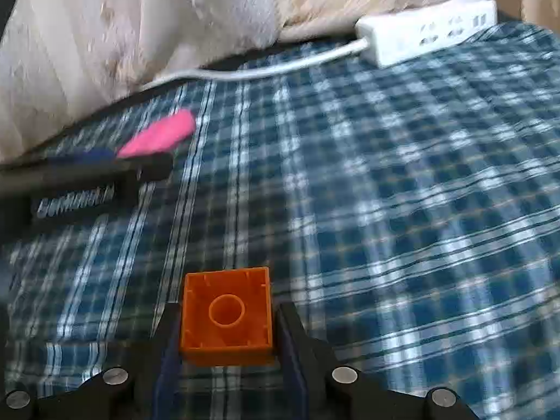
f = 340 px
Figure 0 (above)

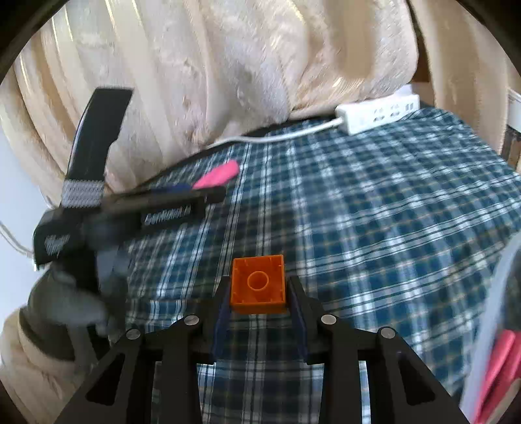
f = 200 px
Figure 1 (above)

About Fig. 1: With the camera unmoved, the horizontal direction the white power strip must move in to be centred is left.
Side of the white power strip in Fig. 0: right.
